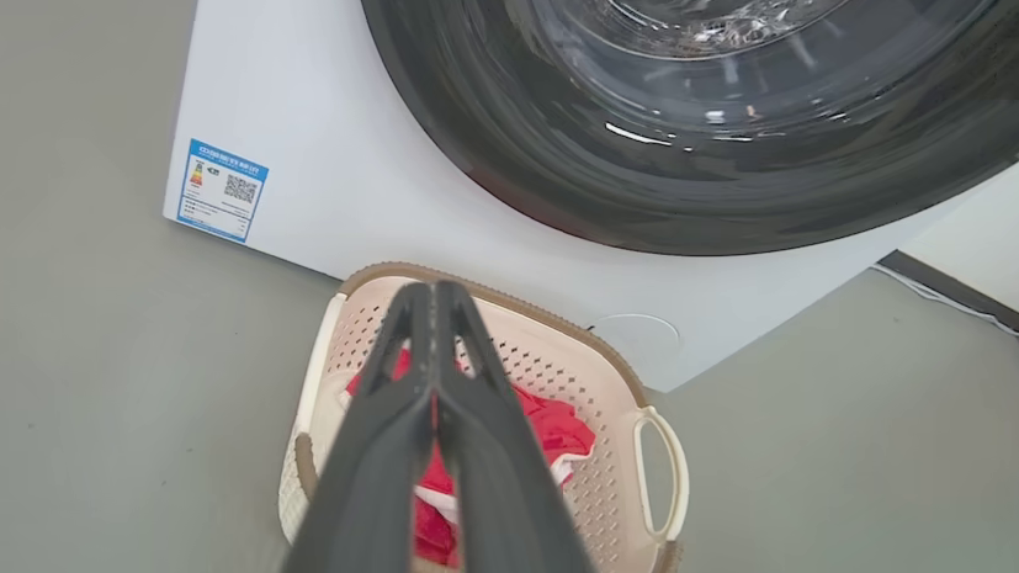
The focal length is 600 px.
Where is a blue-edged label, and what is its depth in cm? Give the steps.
Pixel: (223, 182)
Endpoints: (184, 179), (257, 204)
Size in pixels = √((257 - 184)² + (204 - 179)²) = 77 px
Physical size ≈ 6.8 cm
Distance from the camera = focal length × physical size / size in pixels = 600 × 6.8 / 77 = 53.0 cm
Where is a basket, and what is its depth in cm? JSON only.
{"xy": [568, 367], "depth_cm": 56.8}
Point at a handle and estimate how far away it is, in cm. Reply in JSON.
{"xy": [667, 534], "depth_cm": 44.7}
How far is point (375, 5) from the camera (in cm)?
38.4
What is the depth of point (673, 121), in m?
0.454
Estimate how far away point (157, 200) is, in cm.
61.8
